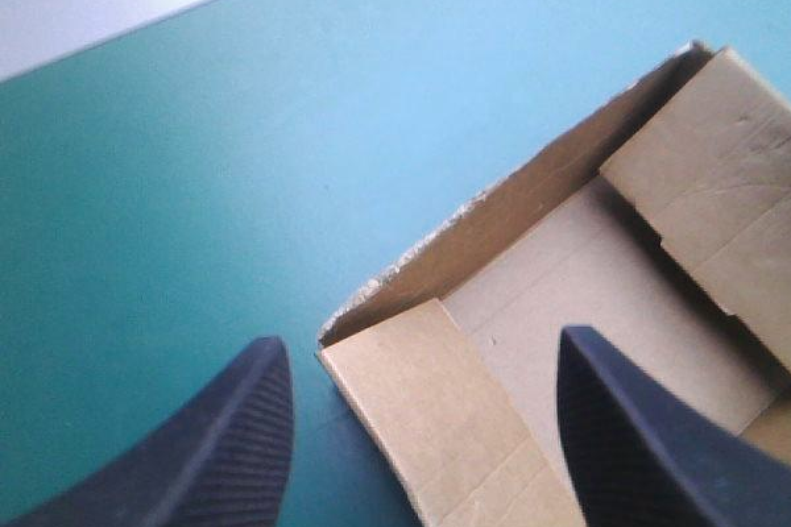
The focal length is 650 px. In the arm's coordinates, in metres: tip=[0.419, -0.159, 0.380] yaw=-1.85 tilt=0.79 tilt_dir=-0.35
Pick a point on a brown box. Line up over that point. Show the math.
Brown box: pixel (725, 305)
Going straight down, the gripper lands at: (391, 464)
Error right in the image ≈ 0.195 m
Error up in the image ≈ 0.081 m
Image right, in the arm's axes = (cos(yaw), sin(yaw)) = (cos(-1.85), sin(-1.85)) = (-0.276, -0.961)
Image up, in the arm's axes = (-sin(yaw), cos(yaw)) = (0.961, -0.276)
Move = error right × image right + error up × image up = 0.195 × (-0.276, -0.961) + 0.081 × (0.961, -0.276) = (0.024, -0.210) m
New position = tip + move = (0.419, -0.159) + (0.024, -0.210) = (0.443, -0.369) m
Length of the move = √(0.024² + (-0.210)²) = 0.211 m
Already lined up (within 0.02 m)? 0.211 ≥ 0.02, so no
